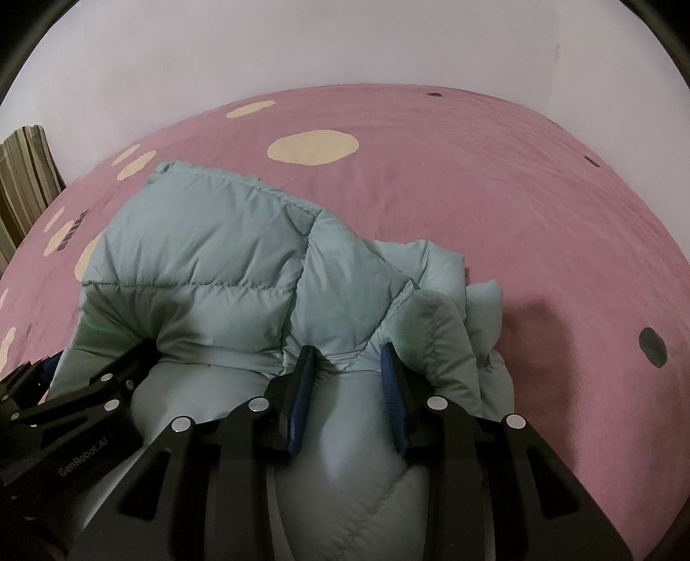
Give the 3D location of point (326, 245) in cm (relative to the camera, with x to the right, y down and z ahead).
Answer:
(-0.9, -1.9, 11.1)

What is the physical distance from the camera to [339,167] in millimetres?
215

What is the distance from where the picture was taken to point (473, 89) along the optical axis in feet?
1.597

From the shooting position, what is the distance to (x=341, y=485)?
0.062m

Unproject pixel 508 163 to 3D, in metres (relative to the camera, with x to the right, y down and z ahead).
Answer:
(0.169, -0.134, 0.220)

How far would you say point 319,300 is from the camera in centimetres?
10.7

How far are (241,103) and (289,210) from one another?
573 mm

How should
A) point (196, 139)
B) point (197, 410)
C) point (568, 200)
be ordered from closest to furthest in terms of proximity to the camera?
point (197, 410) < point (568, 200) < point (196, 139)

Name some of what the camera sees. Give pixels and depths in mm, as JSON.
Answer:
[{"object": "bed cover", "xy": [474, 172], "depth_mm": 205}]

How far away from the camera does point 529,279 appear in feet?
0.438

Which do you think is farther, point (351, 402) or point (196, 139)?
point (196, 139)

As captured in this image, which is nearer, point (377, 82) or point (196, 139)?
point (196, 139)

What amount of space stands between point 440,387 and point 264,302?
75 millimetres

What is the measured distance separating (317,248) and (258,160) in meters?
0.194

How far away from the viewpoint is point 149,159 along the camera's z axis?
0.340m

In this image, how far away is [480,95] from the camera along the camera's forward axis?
1.498 ft

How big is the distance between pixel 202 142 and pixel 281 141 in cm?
16.8

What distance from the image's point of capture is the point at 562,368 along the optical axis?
0.315 ft
